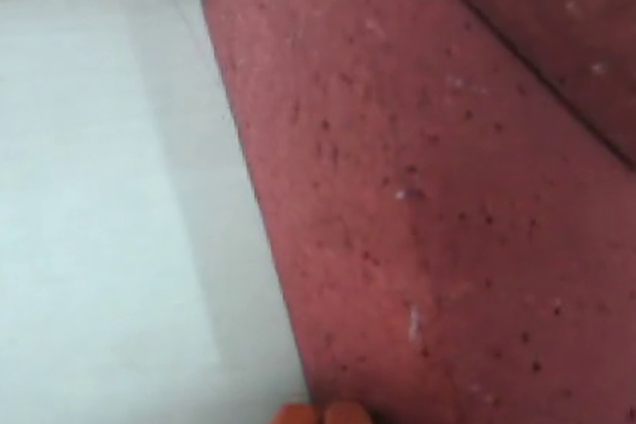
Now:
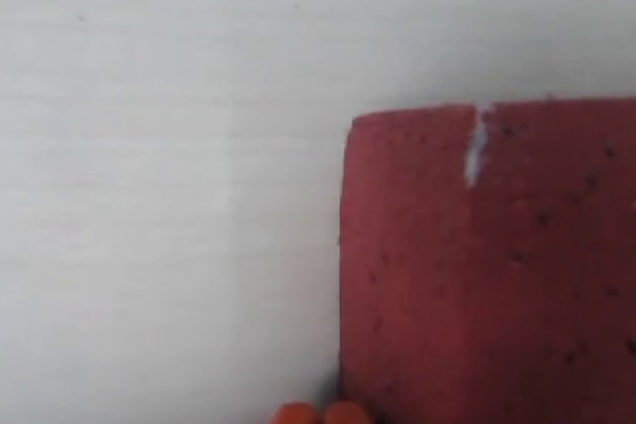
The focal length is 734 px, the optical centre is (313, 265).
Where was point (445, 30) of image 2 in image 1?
out of view
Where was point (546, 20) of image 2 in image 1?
out of view
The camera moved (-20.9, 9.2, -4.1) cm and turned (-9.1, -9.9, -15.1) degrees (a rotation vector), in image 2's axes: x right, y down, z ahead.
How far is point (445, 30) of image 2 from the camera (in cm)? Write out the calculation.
Same point in image 1: out of view, so can't triangulate
Depth by eye ≈ 13.2 cm
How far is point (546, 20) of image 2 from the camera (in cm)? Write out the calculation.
Same point in image 1: out of view, so can't triangulate
Depth by eye ≈ 13.7 cm
